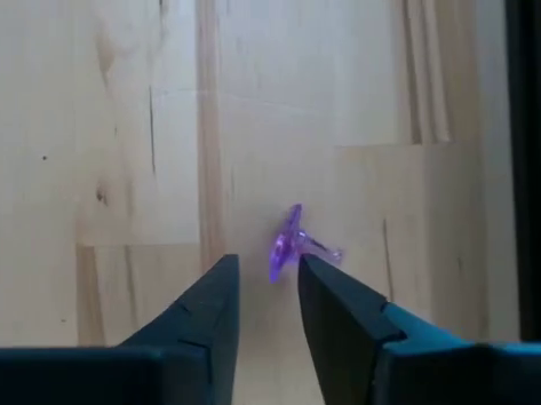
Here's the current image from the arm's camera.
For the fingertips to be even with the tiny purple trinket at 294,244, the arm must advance 0.01 metres.
